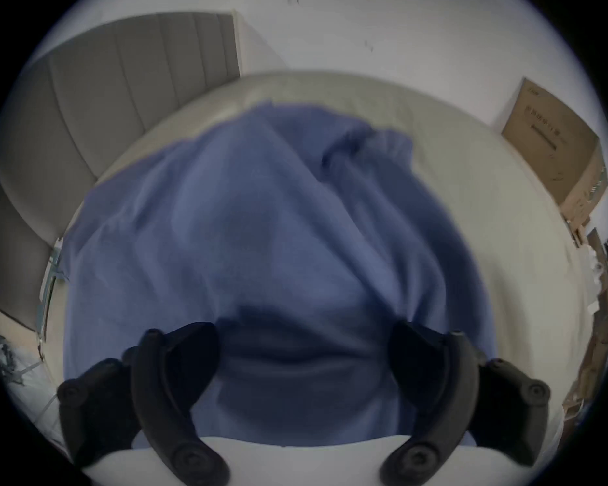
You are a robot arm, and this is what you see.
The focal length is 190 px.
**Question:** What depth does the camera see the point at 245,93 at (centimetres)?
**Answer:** 27.6cm

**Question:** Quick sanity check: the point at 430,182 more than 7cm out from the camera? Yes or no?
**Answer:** yes

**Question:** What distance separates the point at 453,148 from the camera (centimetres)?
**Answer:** 18.8cm

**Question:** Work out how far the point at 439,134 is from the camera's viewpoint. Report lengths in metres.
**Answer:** 0.206m

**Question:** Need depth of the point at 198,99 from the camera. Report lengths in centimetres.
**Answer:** 30.2cm

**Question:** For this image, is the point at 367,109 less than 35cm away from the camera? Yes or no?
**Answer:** yes

